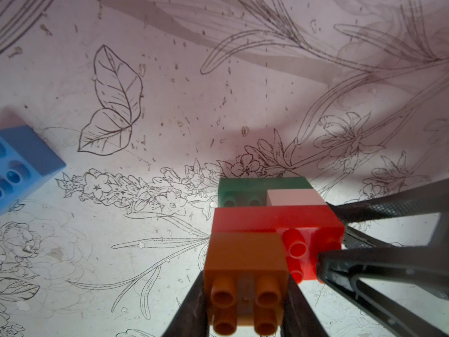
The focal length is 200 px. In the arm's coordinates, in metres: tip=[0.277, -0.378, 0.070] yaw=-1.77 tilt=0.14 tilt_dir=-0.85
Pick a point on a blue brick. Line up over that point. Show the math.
Blue brick: pixel (17, 163)
Going straight down, the gripper lands at: (247, 283)
Gap right in the image ~ -0.129 m
Gap up in the image ~ 0.046 m
Image right, in the arm's axes = (cos(yaw), sin(yaw)) = (cos(-1.77), sin(-1.77)) = (-0.198, -0.980)
Image up, in the arm's axes = (-sin(yaw), cos(yaw)) = (0.980, -0.198)
Move = gap right * image right + gap up * image up = -0.129 * (-0.198, -0.980) + 0.046 * (0.980, -0.198) = (0.071, 0.117) m
Goal = tip + move = (0.277, -0.378) + (0.071, 0.117) = (0.348, -0.261) m
Length of the move = sqrt(0.071**2 + 0.117**2) = 0.137 m
Lined up before moving (within 0.02 m)? 0.137 >= 0.02, so no
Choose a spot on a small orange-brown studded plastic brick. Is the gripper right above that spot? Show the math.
Small orange-brown studded plastic brick: pixel (247, 270)
Going straight down, the gripper lands at: (247, 283)
Gap right in the image ~ -0.001 m
Gap up in the image ~ 0.024 m
Image right, in the arm's axes = (cos(yaw), sin(yaw)) = (cos(-1.77), sin(-1.77)) = (-0.198, -0.980)
Image up, in the arm's axes = (-sin(yaw), cos(yaw)) = (0.980, -0.198)
Move = gap right * image right + gap up * image up = -0.001 * (-0.198, -0.980) + 0.024 * (0.980, -0.198) = (0.024, -0.004) m
Goal = tip + move = (0.277, -0.378) + (0.024, -0.004) = (0.301, -0.382) m
Length of the move = sqrt(0.024**2 + (-0.004)**2) = 0.024 m
Lined up (within 0.02 m)? 0.024 >= 0.02, so no
